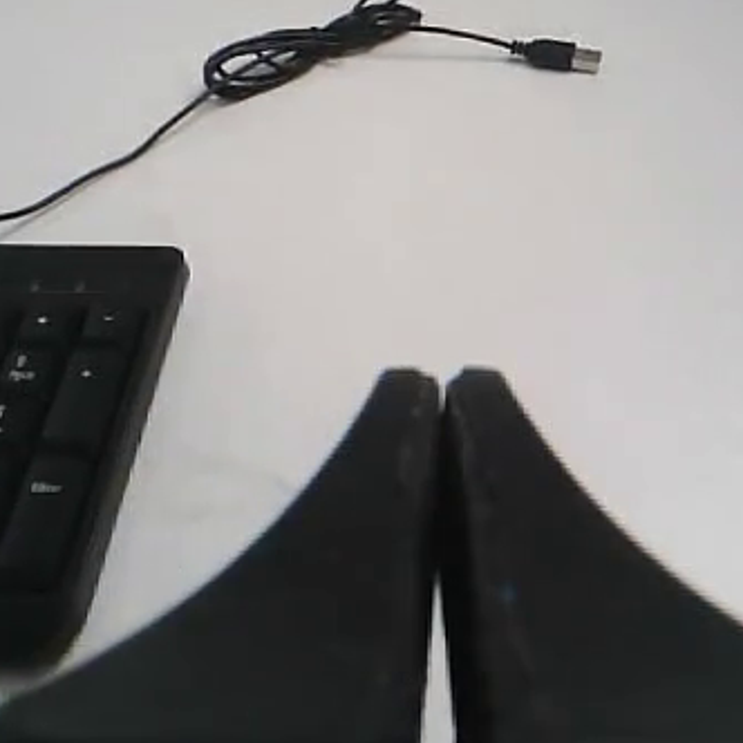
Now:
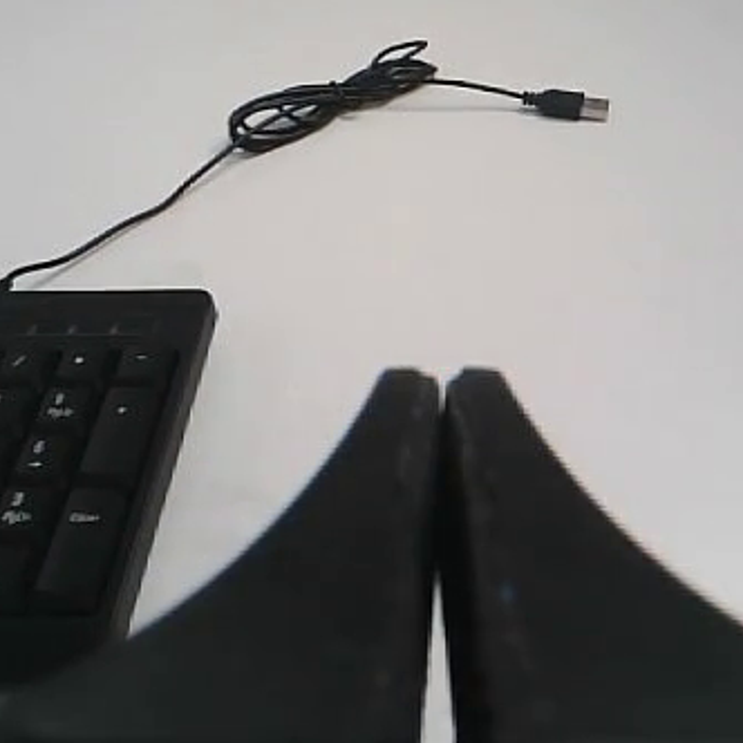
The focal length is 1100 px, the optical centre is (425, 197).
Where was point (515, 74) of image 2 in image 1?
[503, 21]
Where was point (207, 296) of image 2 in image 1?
[178, 253]
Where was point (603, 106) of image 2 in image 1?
[594, 57]
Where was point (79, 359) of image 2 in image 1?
[42, 318]
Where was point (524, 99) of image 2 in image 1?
[513, 49]
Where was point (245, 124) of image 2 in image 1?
[221, 69]
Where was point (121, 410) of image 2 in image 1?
[86, 374]
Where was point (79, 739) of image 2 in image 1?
on the gripper
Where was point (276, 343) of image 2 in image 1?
[250, 303]
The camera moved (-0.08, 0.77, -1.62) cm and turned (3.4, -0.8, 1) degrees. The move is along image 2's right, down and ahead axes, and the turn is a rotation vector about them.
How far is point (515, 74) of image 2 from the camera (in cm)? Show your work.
In image 1: (503, 21)
Lens distortion: small
Without the rotation = (503, 21) rotated by (-3.4, 0.8, -1) degrees = (515, 86)
Parallax in y = 86 - 74 = 12 px
Pixels from centre = 86 - 197 = -111 px
Depth = (focal length * move down - pixels from centre * move ahead) / parallax = (1100 * 0.77 - (-111) * (-1.62)) / 12 = (847 - 179.82) / 12 = 667.18 / 12 = 55.6 cm
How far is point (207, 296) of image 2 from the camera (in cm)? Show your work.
In image 1: (178, 253)
Lens distortion: small
Without the rotation = (178, 253) rotated by (-3.4, 0.8, -1) degrees = (195, 323)
Parallax in y = 323 - 296 = 27 px
Pixels from centre = 323 - 197 = 126 px
Depth = (focal length * move down - pixels from centre * move ahead) / parallax = (1100 * 0.77 - 126 * (-1.62)) / 27 = (847 - (-204.12)) / 27 = 1051.12 / 27 = 38.9 cm
